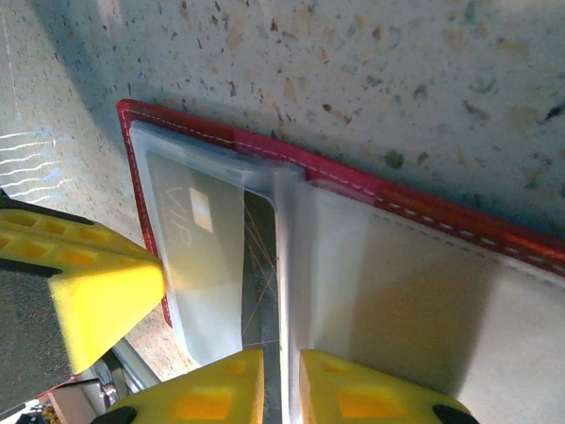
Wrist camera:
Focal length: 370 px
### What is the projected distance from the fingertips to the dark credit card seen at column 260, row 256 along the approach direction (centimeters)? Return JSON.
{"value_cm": 0.6}

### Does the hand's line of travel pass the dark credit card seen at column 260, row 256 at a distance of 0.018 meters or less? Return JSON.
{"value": false}

